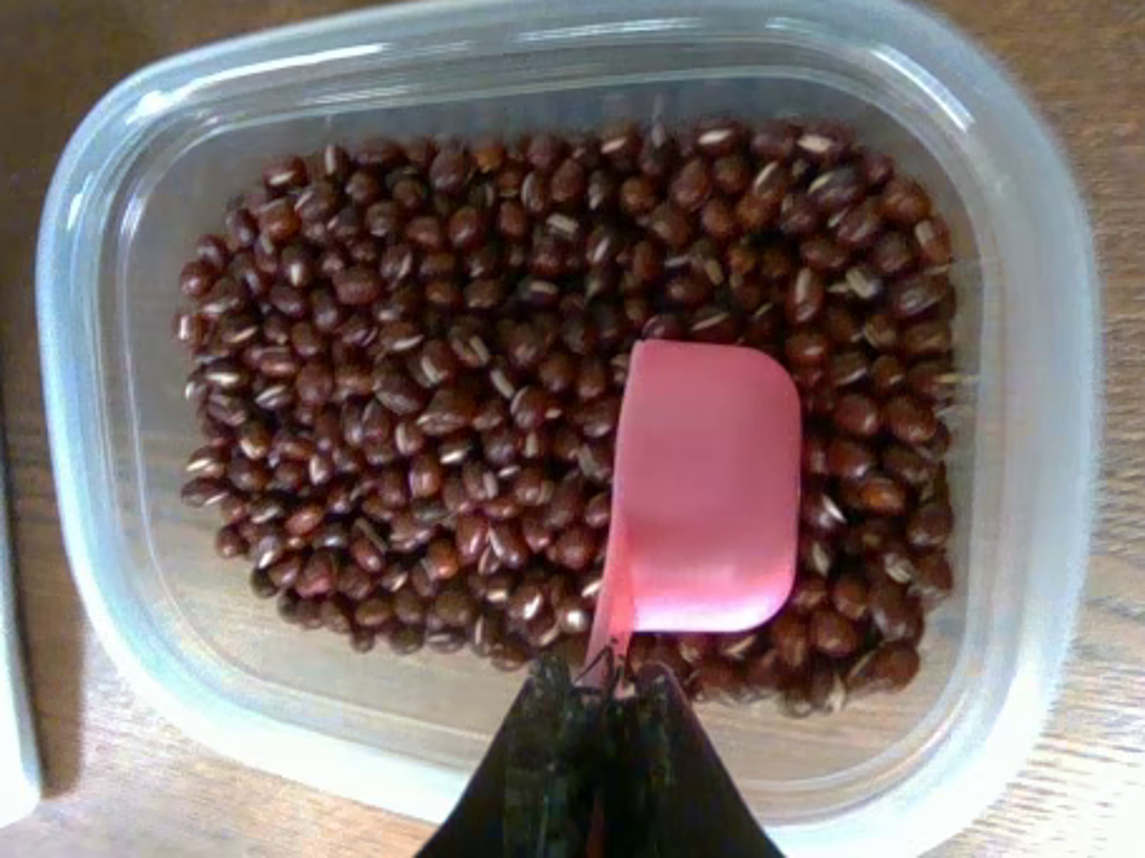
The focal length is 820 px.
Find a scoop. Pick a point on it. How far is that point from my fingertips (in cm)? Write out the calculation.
Where the fingertips would meet: at (615, 703), depth ≈ 9.5 cm
Scoop: at (700, 567), depth ≈ 10.7 cm
Forward = object depth − fingertip depth = 10.7 − 9.5 = 1.2 cm
Right of the fingertips ≈ 1.1 cm
Down from the fingertips ≈ -1.4 cm
Distance = √(forward² + right² + down²) = √(1.2² + 1.1² + (-1.4)²) = 2.1 cm
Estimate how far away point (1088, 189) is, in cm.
14.7
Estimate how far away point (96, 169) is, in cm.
13.2
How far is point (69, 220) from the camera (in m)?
0.135
